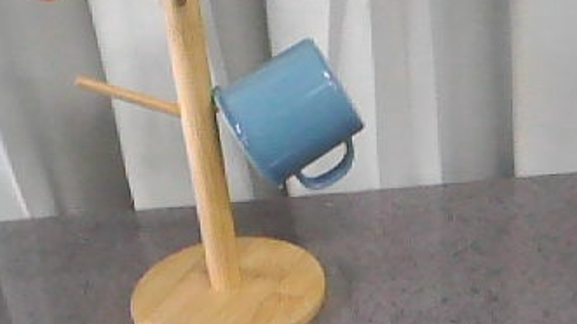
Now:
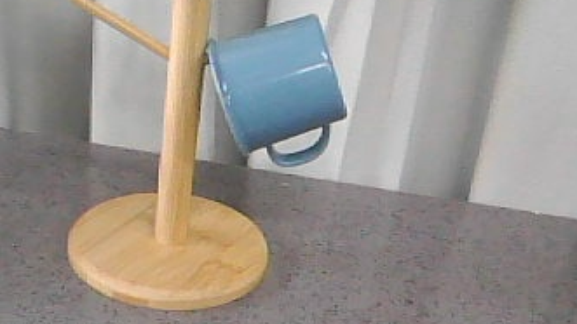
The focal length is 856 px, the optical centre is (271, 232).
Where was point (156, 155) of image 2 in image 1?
[194, 208]
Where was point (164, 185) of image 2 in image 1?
[207, 234]
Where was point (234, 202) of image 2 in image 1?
[282, 234]
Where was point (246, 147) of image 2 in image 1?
[275, 179]
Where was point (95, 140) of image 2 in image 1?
[138, 207]
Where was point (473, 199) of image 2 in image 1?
[519, 173]
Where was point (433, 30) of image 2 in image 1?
[435, 20]
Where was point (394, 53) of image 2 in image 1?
[403, 51]
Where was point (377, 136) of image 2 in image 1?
[407, 136]
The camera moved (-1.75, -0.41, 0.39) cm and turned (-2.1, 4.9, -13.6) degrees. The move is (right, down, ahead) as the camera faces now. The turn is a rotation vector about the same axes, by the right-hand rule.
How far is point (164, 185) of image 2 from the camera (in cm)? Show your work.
Match in image 1: (207, 234)
Lens distortion: small
With the camera's turn undone = (207, 234) rotated by (2.1, -4.9, 13.6) degrees = (138, 179)
Parallax in x = 138 - 164 = -26 px
Pixels from centre = 138 - 271 = -133 px
Depth = (focal length * move right - pixels from centre * move ahead) / parallax = (856 * (-1.75) - (-133) * 0.39) / (-26) = (-1498 - (-51.87)) / (-26) = -1446.13 / (-26) = 55.6 cm
